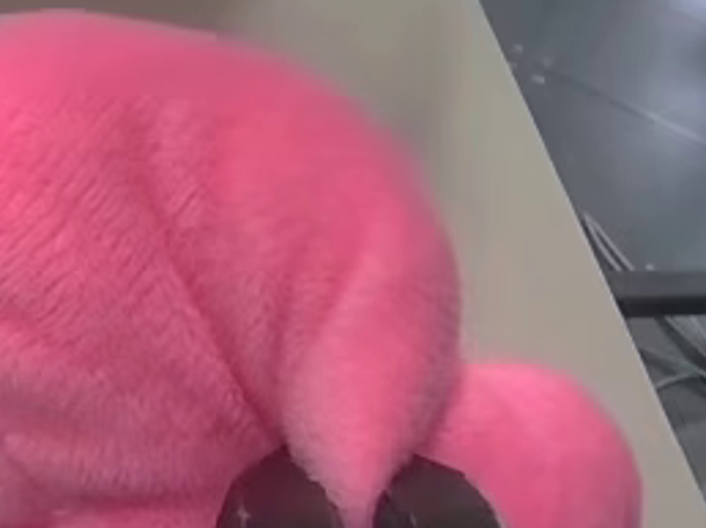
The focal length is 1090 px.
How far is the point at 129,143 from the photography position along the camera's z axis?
3.68 inches

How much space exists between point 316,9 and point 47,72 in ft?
0.399

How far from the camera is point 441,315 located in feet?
0.322

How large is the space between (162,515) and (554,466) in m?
0.038

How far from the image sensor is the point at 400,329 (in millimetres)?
94

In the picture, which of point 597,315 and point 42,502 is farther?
point 597,315

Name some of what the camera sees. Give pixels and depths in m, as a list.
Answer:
- pink plush toy (135, 294): 0.091 m

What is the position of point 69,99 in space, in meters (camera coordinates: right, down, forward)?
(-0.024, -0.014, 0.093)

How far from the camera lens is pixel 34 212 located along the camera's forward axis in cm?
8.9

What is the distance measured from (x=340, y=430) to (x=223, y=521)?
1.4 centimetres

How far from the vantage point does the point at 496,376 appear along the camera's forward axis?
108 millimetres

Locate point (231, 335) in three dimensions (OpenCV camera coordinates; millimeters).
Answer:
(-11, 6, 92)

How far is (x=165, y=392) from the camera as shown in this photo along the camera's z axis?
0.091 metres

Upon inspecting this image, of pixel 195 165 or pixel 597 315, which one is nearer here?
pixel 195 165

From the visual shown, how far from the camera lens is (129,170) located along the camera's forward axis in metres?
0.093

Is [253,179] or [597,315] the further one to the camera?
[597,315]

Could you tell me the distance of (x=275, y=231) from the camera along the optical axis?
95mm

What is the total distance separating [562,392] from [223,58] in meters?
0.047
